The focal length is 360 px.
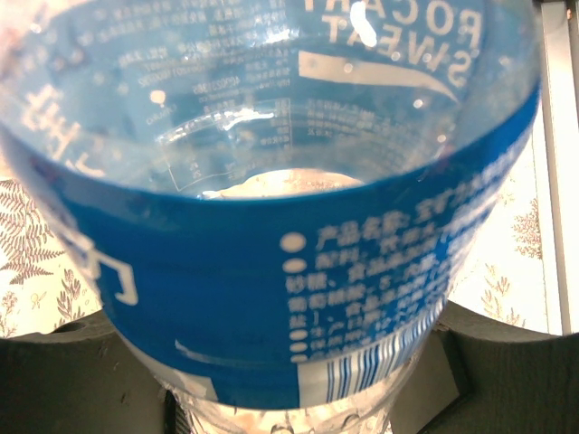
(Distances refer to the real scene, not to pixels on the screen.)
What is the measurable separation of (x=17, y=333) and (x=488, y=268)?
45.8cm

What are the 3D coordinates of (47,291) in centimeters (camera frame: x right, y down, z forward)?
(-24.2, 7.5, 35.6)

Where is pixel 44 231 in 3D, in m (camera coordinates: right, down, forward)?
(-0.251, 0.015, 0.365)

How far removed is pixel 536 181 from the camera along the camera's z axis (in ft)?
1.03

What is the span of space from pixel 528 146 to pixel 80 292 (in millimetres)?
451

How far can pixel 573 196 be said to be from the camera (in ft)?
1.02

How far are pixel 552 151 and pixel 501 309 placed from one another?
15.0 centimetres

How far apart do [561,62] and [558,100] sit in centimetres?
3.7

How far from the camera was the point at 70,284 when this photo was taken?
354 mm

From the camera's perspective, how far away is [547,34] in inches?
12.99

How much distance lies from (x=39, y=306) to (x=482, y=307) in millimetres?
425

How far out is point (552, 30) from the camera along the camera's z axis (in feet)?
1.08

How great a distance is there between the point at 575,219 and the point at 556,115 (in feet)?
0.32

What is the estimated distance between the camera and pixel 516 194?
12.43 inches

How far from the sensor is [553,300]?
0.992 ft

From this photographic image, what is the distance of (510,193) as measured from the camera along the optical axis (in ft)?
1.04

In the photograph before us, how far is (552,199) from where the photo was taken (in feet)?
1.02

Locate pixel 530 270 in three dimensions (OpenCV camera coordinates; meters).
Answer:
(0.214, 0.046, 0.307)
